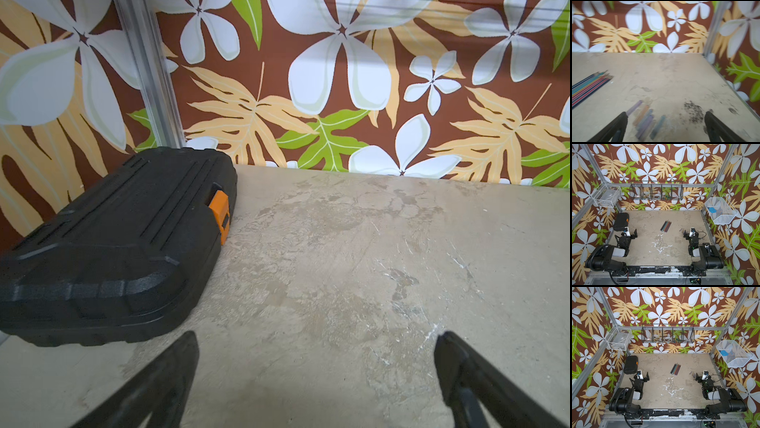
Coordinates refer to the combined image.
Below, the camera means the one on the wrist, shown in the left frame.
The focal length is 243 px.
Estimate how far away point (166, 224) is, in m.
0.22
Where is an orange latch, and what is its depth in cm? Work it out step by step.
Pixel: (219, 204)
Endpoints: (217, 190), (224, 244)
Size in the image = sqrt((224 - 217)^2 + (244 - 190)^2) = 54 px
Physical size: about 6.1 cm
Depth = focal length * physical size / size in the image = 243 * 6.1 / 54 = 27.4 cm
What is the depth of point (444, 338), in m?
0.09
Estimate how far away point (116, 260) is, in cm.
18.8
